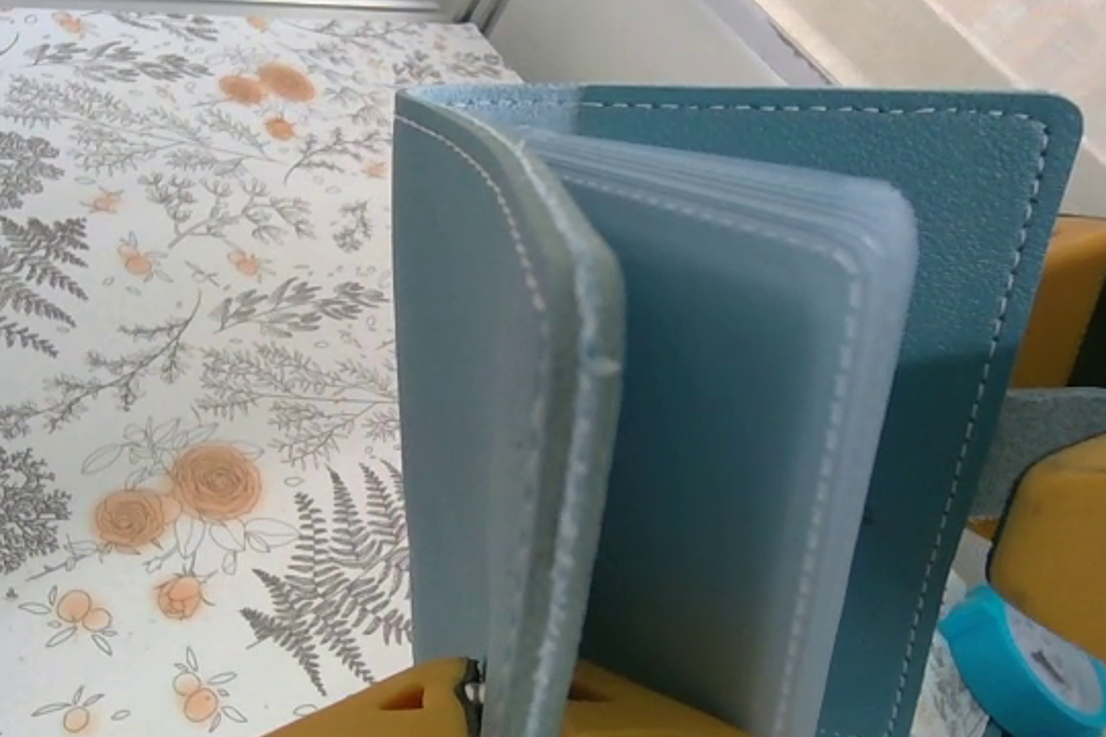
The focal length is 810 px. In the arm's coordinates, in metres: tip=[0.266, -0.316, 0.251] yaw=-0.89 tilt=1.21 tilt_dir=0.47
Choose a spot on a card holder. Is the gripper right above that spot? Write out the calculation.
Card holder: pixel (695, 418)
Spot straight below the gripper: below the picture
Offset right in the picture ≈ 0.001 m
Offset up in the picture ≈ 0.014 m
Picture right, in the arm's axes = (cos(yaw), sin(yaw)) = (cos(-0.89), sin(-0.89)) = (0.629, -0.777)
Picture up, in the arm's axes = (-sin(yaw), cos(yaw)) = (0.777, 0.629)
Move = offset right × picture right + offset up × picture up = 0.001 × (0.629, -0.777) + 0.014 × (0.777, 0.629) = (0.012, 0.008) m
Goal = tip + move = (0.266, -0.316) + (0.012, 0.008) = (0.278, -0.308) m
Distance to move = √(0.012² + 0.008²) = 0.014 m
Lined up (within 0.02 m)? 0.014 < 0.02, so yes
